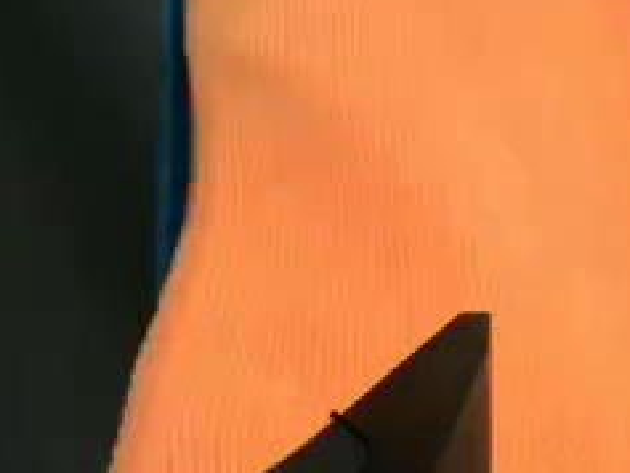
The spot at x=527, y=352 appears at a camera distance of 6 in.
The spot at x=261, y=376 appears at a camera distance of 6 in.
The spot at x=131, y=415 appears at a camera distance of 6 in.
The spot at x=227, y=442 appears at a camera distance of 6 in.
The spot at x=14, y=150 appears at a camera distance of 11 in.
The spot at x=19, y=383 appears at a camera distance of 10 in.
